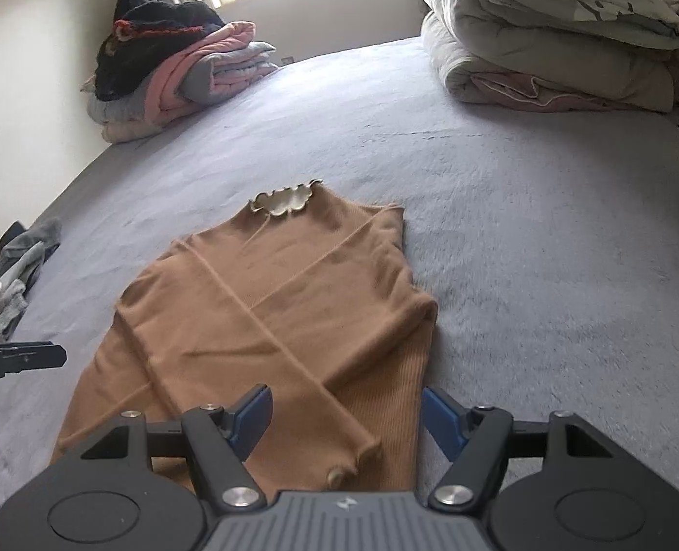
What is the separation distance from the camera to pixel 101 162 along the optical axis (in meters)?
1.177

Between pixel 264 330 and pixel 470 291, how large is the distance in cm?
16.7

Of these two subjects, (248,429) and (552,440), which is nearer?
(552,440)

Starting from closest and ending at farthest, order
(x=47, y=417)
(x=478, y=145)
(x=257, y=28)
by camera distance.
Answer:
(x=47, y=417) < (x=478, y=145) < (x=257, y=28)

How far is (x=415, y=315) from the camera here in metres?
0.244

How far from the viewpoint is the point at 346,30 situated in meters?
1.942

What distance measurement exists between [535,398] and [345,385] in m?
0.128

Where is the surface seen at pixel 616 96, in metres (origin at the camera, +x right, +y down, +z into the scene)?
(0.469, -0.321, 0.425)

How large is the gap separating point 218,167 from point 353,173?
30.8 centimetres

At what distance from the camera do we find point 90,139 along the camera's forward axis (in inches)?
67.32

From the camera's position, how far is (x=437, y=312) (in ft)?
0.848

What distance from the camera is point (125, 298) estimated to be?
14.85 inches

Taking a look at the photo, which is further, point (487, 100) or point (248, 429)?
point (487, 100)

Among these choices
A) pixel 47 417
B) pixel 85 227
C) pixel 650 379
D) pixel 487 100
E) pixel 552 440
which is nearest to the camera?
pixel 552 440

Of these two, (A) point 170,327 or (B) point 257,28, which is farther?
(B) point 257,28

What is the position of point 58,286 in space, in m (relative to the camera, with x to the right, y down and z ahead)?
(-0.525, 0.009, 0.525)

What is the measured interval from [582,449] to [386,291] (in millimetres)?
211

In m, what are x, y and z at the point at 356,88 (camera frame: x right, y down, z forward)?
(0.037, -0.442, 0.769)

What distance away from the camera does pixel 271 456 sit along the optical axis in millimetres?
209

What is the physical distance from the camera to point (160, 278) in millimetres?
385

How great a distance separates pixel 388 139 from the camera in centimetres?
51.1

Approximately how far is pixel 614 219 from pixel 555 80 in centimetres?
32.7

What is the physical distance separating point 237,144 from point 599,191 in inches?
25.63
